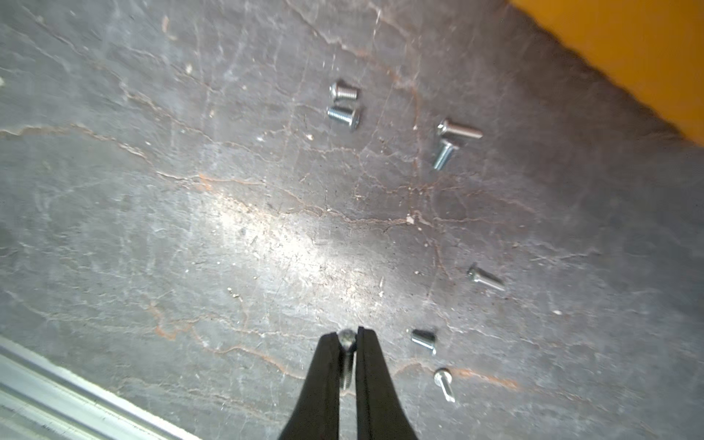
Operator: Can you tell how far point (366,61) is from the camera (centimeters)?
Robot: Somewhere near 12.7 cm.
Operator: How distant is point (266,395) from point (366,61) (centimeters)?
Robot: Close to 20.9 cm.
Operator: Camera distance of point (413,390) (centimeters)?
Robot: The depth is 17.0 cm.
